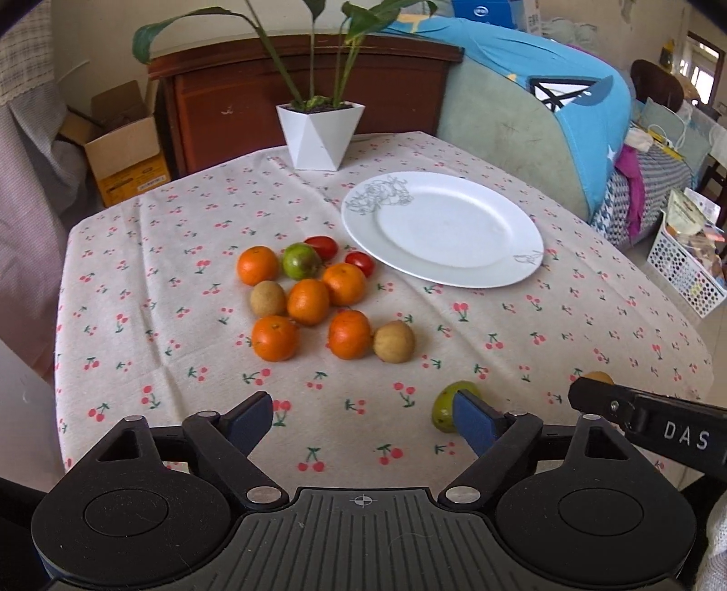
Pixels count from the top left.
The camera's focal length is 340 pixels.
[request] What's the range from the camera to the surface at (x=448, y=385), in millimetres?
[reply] 192 millimetres.
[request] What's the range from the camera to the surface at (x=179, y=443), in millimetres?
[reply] 80 millimetres.
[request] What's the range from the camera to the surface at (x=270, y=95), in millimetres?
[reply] 370 millimetres.
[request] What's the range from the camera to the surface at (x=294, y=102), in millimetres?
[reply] 353 millimetres.
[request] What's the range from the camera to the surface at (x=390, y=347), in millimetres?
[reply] 206 millimetres.
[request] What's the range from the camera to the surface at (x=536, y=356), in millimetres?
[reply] 233 millimetres.
